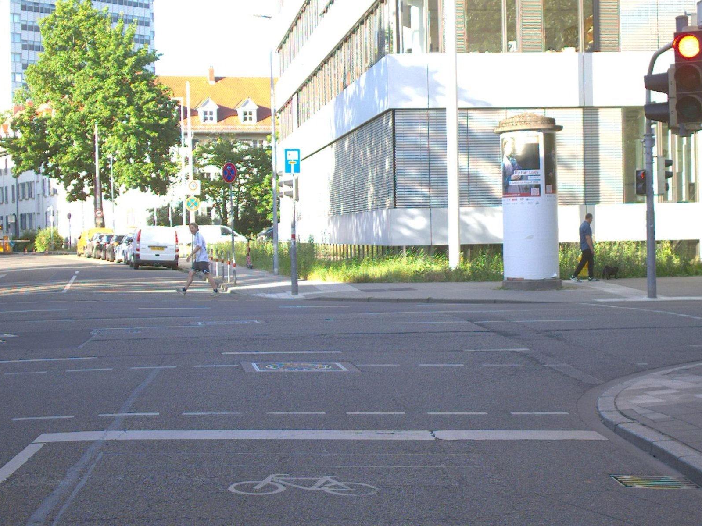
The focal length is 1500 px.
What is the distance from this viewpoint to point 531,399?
45.6 ft

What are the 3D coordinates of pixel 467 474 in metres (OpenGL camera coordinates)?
(0.76, -1.38, -9.86)

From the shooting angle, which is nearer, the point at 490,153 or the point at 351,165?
the point at 490,153

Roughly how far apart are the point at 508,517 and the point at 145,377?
7.99m

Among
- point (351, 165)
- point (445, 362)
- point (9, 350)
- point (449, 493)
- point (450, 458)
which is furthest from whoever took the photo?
point (351, 165)

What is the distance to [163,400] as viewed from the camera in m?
13.6

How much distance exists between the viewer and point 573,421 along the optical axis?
41.1 ft

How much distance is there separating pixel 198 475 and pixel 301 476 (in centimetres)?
66

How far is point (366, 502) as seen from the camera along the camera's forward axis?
8727mm

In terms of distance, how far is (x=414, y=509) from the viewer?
8.56 meters

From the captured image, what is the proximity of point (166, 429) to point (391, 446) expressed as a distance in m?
1.87

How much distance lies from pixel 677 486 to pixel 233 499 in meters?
2.85

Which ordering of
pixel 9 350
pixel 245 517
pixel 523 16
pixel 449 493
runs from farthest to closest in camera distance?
1. pixel 523 16
2. pixel 9 350
3. pixel 449 493
4. pixel 245 517

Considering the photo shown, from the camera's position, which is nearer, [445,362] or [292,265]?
[445,362]

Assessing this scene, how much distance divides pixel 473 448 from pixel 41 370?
7.46 metres

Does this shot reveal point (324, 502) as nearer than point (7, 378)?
Yes

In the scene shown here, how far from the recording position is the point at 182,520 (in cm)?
805

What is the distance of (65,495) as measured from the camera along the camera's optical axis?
8809 mm

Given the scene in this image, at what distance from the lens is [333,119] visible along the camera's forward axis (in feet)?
224

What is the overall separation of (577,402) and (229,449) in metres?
4.27

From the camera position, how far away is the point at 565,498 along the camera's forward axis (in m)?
8.99

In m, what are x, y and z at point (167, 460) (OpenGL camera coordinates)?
(-1.25, -1.34, -10.24)

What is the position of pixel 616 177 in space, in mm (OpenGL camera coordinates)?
(8435, 2705, -47794)
